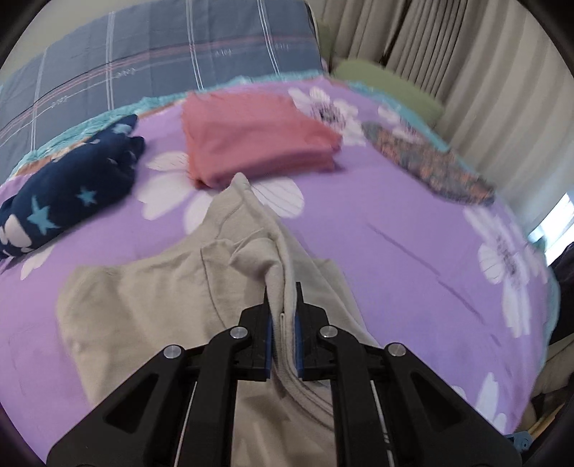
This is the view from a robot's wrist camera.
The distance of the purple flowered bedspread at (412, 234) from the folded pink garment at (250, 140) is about 22.0cm.
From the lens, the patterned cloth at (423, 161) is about 34.0cm away.
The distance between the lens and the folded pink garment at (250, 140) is 25.4cm.
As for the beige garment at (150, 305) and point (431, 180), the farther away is point (431, 180).
